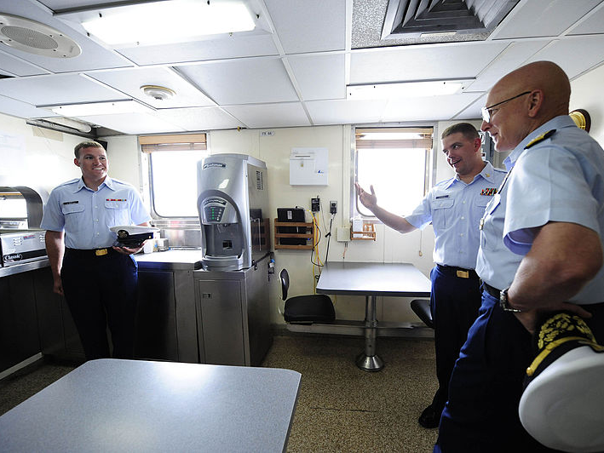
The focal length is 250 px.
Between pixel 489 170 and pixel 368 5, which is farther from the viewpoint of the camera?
pixel 489 170

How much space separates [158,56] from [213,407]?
1.86 m

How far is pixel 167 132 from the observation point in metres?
3.25

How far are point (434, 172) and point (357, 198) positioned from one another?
0.90 meters

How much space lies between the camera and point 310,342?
9.41 ft

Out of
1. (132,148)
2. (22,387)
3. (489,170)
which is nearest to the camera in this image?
(489,170)

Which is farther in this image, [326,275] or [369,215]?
[369,215]

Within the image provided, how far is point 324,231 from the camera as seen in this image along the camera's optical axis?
9.84ft

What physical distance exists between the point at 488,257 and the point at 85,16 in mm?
2099

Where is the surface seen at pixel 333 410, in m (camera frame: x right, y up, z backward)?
(0.25, -1.40, -1.92)

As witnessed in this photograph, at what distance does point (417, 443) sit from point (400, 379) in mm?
606

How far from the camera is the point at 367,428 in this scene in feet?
5.75

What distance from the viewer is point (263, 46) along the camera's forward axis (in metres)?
1.46

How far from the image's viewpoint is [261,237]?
2.72 m

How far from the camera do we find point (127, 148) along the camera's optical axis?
3.40 meters

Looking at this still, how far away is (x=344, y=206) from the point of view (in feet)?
9.69

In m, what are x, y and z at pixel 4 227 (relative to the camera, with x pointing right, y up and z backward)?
(-2.80, -0.01, -2.61)

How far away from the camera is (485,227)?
1.00 m

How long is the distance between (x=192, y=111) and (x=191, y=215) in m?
1.34

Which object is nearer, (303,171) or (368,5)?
(368,5)

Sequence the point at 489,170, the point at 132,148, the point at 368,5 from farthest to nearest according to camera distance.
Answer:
the point at 132,148 → the point at 489,170 → the point at 368,5

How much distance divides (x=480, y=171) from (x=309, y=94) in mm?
1421

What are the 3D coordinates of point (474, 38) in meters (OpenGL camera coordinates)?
(0.95, 1.03, -1.34)
